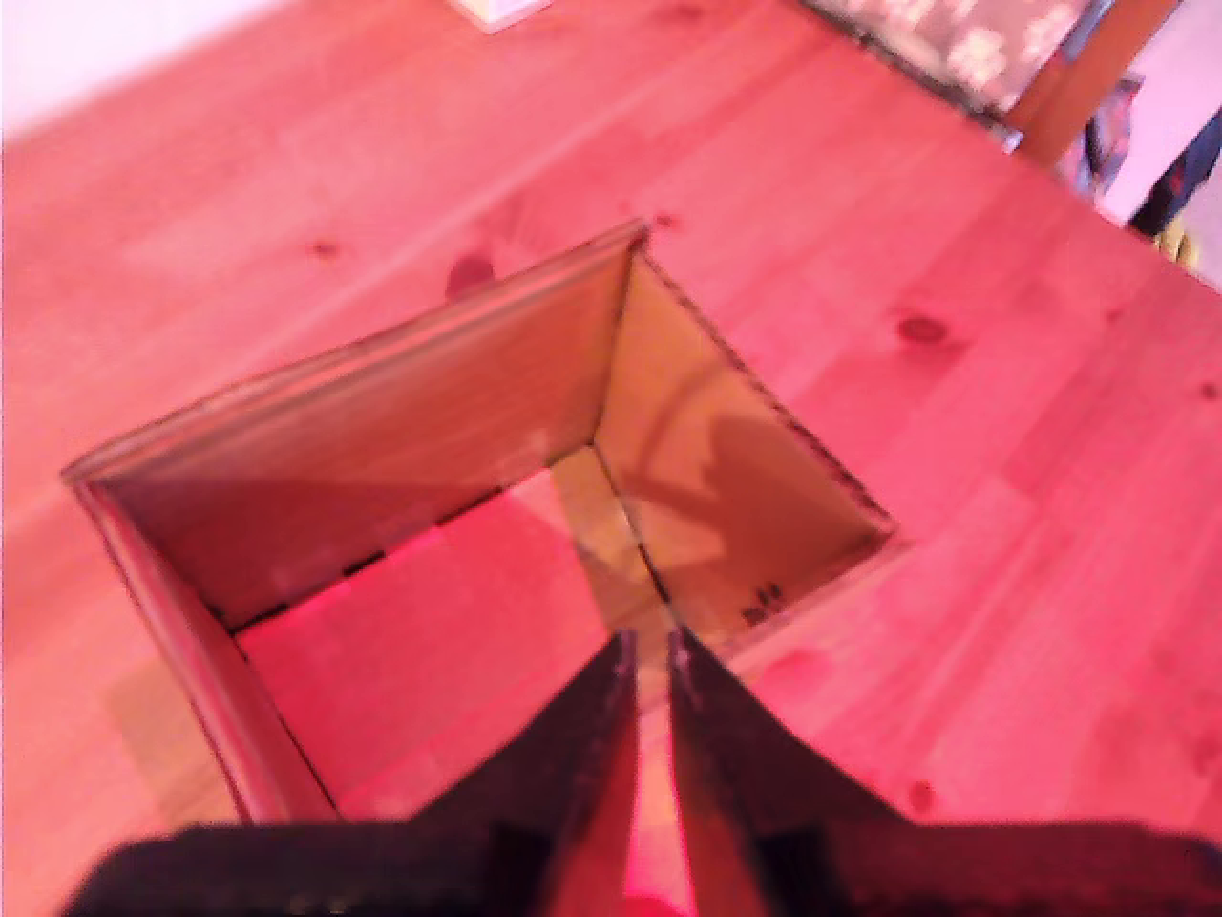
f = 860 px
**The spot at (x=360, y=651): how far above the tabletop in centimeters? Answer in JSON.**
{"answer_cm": 3.1}

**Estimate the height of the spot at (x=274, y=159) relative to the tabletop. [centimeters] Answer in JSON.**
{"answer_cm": 0.0}

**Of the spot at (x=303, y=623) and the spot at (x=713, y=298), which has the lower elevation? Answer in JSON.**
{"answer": "spot at (x=713, y=298)"}

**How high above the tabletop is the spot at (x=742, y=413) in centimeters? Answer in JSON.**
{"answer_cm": 15.7}

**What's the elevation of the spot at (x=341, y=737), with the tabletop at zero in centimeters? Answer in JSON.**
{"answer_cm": 3.0}

